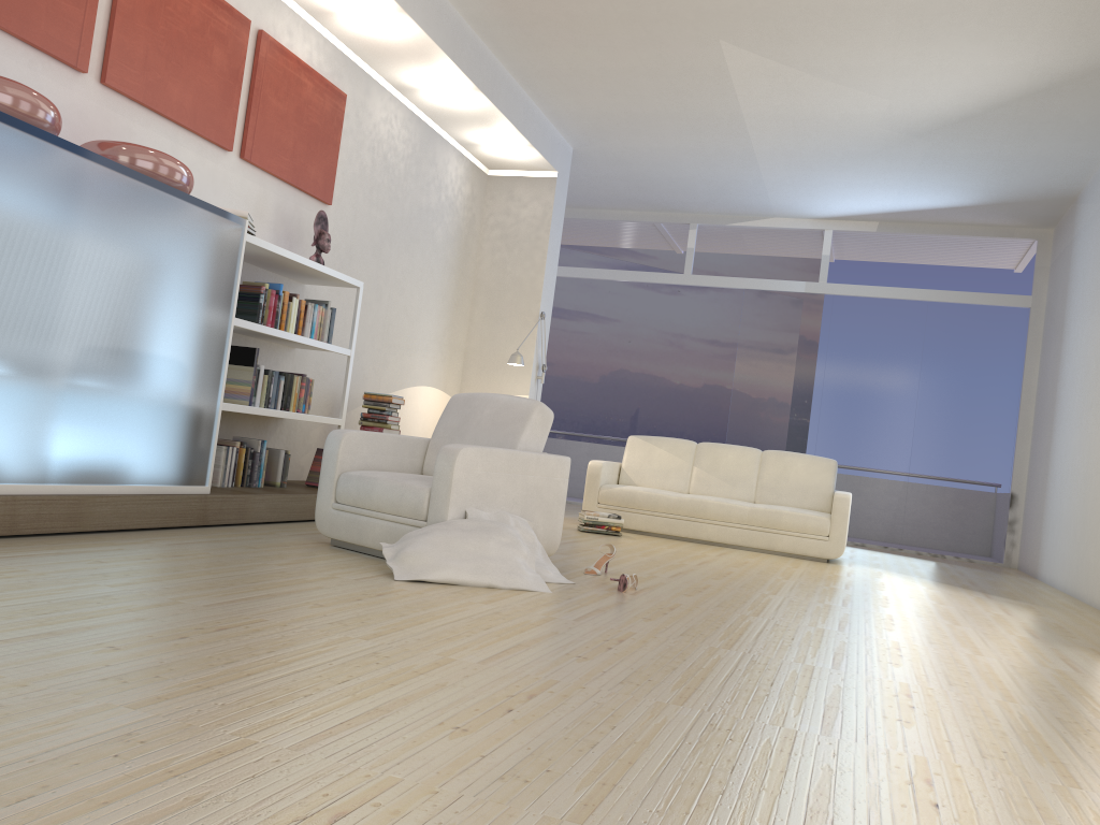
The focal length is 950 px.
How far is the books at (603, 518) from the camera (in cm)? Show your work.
Opposite edges: (579, 516), (623, 520)
Physical size ≈ 35.3 cm
Size in pixels = √((623 − 579)² + (520 − 516)²) = 44 px
Distance = focal length × physical size ÷ size in pixels = 950 × 35.3 ÷ 44 = 762.2 cm
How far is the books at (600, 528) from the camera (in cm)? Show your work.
Opposite edges: (579, 528), (621, 530)
Physical size ≈ 33.0 cm
Size in pixels = √((621 − 579)² + (530 − 528)²) = 42 px
Distance = focal length × physical size ÷ size in pixels = 950 × 33.0 ÷ 42 = 746.4 cm
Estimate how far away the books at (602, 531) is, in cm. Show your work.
Opposite edges: (577, 529), (621, 533)
Physical size ≈ 34.9 cm
Size in pixels = √((621 − 577)² + (533 − 529)²) = 44 px
Distance = focal length × physical size ÷ size in pixels = 950 × 34.9 ÷ 44 = 753.5 cm
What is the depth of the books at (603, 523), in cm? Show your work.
Opposite edges: (577, 521), (624, 523)
Physical size ≈ 36.9 cm
Size in pixels = √((624 − 577)² + (523 − 521)²) = 47 px
Distance = focal length × physical size ÷ size in pixels = 950 × 36.9 ÷ 47 = 745.9 cm
